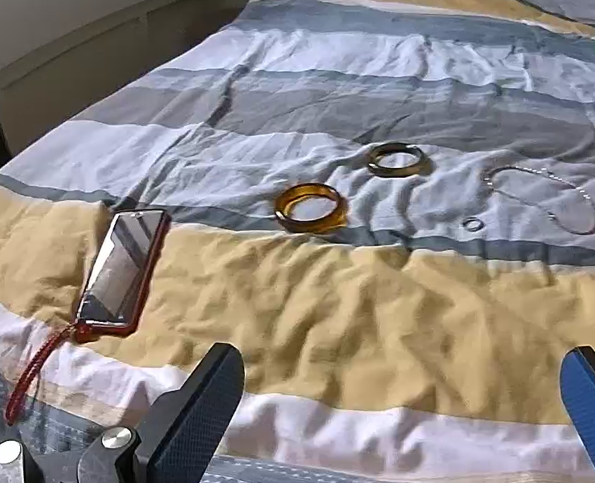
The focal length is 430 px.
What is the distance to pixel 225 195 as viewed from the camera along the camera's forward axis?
1.604 ft

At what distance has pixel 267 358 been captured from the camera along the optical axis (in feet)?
1.08

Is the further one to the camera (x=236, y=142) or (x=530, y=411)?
(x=236, y=142)

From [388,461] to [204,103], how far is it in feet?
2.06

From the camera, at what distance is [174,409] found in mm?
85

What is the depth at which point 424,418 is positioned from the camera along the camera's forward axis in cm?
26.4

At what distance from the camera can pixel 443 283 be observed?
1.150ft

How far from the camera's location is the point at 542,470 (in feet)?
0.69

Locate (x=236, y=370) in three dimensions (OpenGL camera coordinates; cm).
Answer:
(-1.7, -3.4, -11.1)

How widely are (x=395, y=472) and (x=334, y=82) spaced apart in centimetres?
65.3

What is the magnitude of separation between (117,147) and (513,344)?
59.7 cm

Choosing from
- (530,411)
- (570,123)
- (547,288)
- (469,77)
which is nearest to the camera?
(530,411)

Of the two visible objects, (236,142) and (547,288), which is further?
(236,142)

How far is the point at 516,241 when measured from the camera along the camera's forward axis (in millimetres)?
382

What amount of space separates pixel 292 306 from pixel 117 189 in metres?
0.31

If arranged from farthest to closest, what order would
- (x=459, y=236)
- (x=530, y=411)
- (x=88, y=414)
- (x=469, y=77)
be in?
(x=469, y=77), (x=459, y=236), (x=88, y=414), (x=530, y=411)

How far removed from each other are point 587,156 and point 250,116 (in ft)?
1.66

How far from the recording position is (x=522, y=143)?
52.2 cm

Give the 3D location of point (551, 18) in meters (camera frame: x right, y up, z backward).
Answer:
(0.848, 0.797, -1.170)

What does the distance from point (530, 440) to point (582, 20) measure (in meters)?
1.59

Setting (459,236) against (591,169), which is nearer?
(459,236)

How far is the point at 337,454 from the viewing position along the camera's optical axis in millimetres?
262

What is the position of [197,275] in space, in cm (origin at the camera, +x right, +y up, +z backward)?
(-9.7, -3.2, -40.7)
